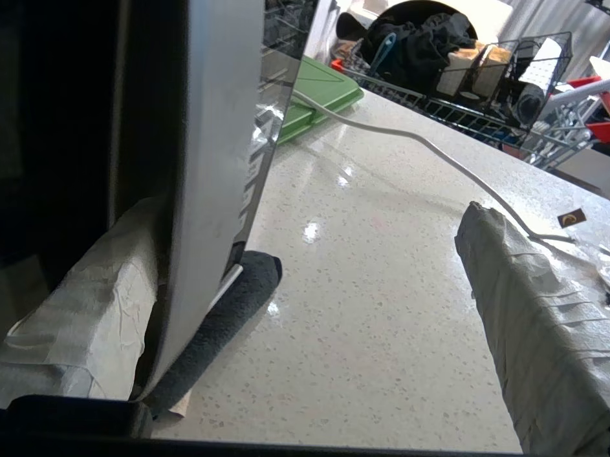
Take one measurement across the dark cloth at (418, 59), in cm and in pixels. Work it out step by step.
Real size ≈ 18.2 cm
Edges: (416, 26), (421, 91)
Apparent size = √((421 - 416)² + (91 - 26)²) = 65 px
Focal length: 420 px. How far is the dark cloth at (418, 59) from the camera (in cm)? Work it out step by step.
Depth = focal length × real size / apparent size = 420 × 18.2 / 65 = 117.6 cm
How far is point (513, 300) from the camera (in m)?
0.10
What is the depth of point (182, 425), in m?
0.24
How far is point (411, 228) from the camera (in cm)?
43.7
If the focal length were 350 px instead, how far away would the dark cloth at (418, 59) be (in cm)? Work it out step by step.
Depth = focal length × real size / apparent size = 350 × 18.2 / 65 = 98.0 cm
